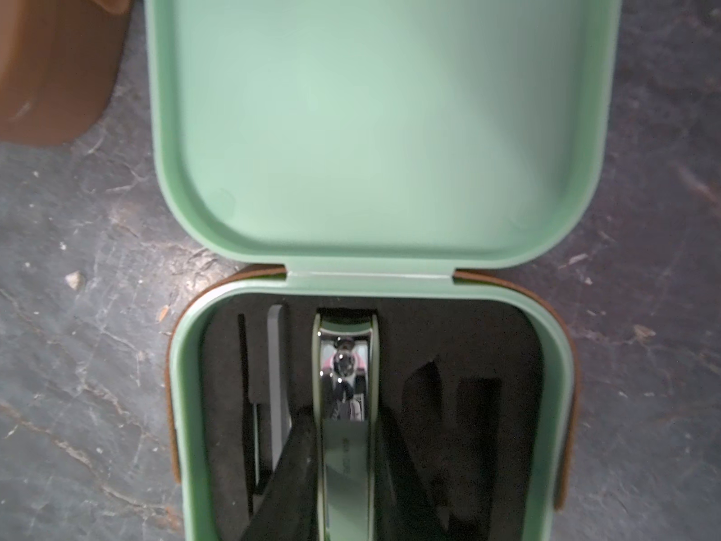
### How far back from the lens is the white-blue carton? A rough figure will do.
No white-blue carton in view.

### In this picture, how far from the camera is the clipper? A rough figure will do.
Approximately 8 centimeters.

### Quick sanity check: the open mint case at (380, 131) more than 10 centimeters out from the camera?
No.

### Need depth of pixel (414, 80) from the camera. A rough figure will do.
Approximately 8 centimeters.

